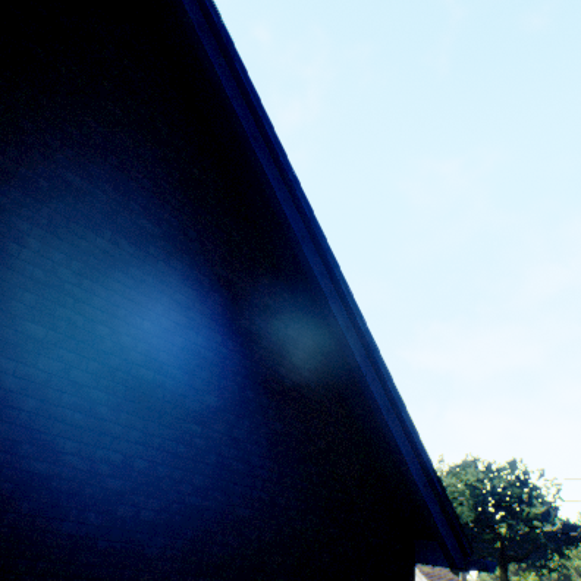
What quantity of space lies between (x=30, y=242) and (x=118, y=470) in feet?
5.55

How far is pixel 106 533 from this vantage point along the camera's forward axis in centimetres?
290

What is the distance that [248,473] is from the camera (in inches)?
158

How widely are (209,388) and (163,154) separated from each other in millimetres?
2156

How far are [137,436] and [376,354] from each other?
2713 millimetres

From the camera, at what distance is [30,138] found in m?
3.33

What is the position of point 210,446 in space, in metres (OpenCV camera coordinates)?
(-0.67, 1.32, 3.77)

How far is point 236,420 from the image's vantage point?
13.4ft

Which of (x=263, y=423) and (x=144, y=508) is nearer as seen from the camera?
(x=144, y=508)

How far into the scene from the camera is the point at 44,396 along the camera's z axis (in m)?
2.86

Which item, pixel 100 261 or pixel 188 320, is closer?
pixel 100 261

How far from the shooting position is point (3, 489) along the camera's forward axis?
2.52 meters

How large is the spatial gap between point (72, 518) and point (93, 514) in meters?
0.14

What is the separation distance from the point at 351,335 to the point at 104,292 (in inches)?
101

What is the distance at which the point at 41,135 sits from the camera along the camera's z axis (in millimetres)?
3408

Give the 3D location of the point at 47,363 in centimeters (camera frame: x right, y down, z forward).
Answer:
(-161, 49, 294)

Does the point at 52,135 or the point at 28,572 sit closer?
the point at 28,572

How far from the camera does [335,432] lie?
202 inches

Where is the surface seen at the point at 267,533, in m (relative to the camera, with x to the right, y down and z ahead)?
(-0.20, 2.16, 3.98)

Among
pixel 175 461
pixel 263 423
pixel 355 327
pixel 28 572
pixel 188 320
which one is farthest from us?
pixel 355 327

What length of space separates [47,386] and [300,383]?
265 cm

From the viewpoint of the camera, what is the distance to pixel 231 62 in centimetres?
453

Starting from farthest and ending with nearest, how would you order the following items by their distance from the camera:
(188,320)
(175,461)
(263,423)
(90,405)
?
(263,423), (188,320), (175,461), (90,405)
